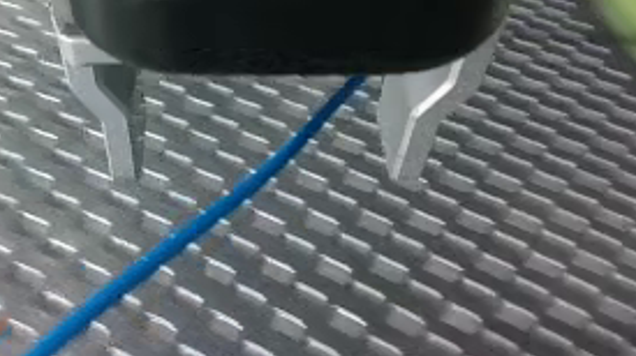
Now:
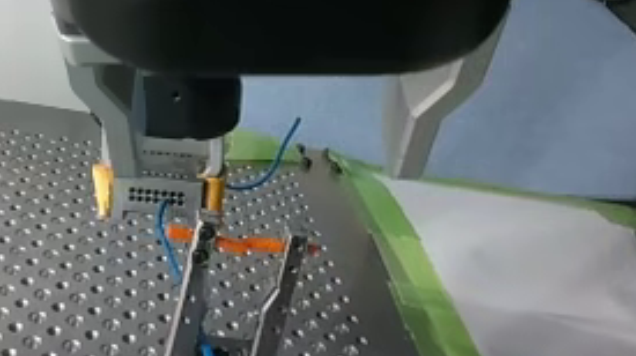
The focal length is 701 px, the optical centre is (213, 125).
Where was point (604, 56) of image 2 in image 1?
out of view
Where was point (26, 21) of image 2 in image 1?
out of view
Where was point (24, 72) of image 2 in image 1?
out of view
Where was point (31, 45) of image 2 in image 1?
out of view
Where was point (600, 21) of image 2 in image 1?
out of view
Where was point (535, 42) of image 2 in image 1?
out of view
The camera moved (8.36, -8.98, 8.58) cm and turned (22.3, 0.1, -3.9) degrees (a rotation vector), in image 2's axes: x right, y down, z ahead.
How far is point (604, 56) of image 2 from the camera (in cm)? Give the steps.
Match in image 1: out of view, so can't triangulate
Depth ≈ 94.5 cm
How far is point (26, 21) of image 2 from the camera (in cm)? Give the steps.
Match in image 1: out of view, so can't triangulate
Depth ≈ 105.8 cm
